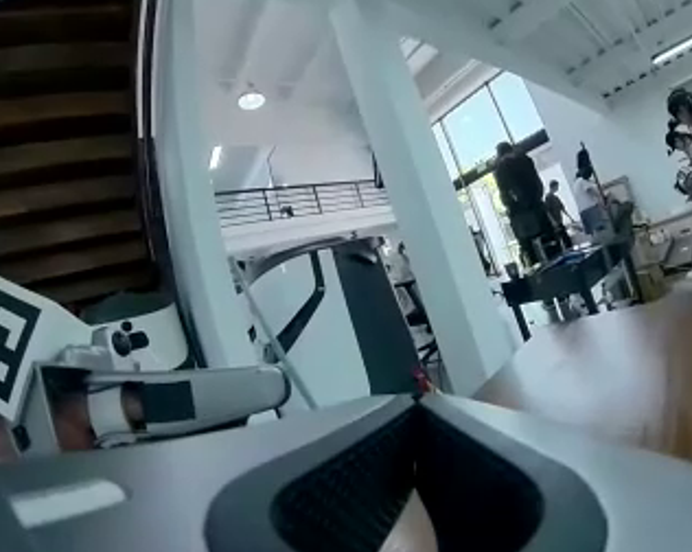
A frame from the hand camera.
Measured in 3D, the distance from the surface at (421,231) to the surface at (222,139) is 21.8 ft.
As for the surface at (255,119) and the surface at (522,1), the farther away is the surface at (255,119).
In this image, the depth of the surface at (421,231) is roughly 4.5 ft.
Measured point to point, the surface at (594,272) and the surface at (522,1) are 7.7 ft apart.
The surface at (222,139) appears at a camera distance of 21.8 ft.
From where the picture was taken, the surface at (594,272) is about 4.4 ft away.
